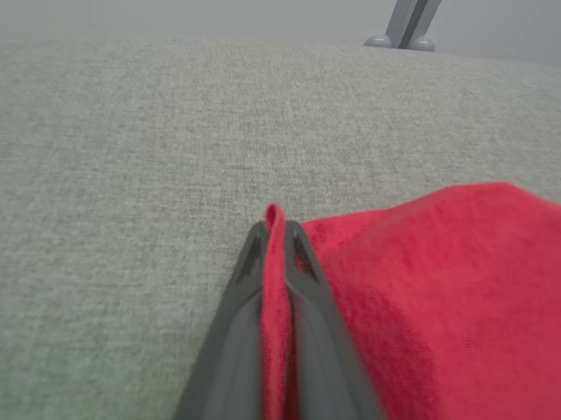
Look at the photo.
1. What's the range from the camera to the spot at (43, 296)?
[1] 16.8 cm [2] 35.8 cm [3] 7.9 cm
[3]
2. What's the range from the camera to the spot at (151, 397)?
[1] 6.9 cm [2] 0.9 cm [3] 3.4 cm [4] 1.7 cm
[1]
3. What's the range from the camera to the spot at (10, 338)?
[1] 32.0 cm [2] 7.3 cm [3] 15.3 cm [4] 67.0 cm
[2]
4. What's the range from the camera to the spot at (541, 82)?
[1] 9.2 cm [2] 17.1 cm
[2]
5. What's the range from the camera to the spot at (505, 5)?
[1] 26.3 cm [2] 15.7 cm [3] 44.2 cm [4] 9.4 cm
[3]
